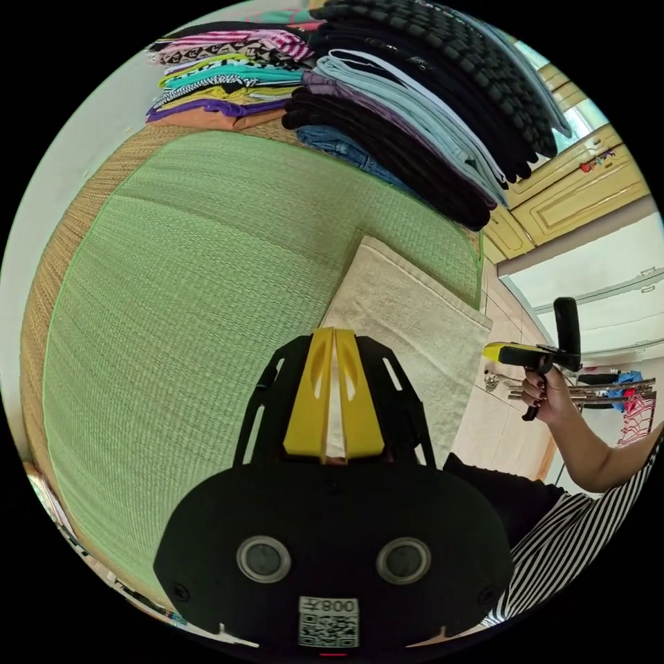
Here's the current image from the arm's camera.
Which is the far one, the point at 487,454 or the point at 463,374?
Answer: The point at 487,454
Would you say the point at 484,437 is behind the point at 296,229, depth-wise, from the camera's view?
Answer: Yes
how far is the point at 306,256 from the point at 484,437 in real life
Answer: About 1681 mm
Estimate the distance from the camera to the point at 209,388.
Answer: About 194 mm
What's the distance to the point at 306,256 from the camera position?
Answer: About 238 mm
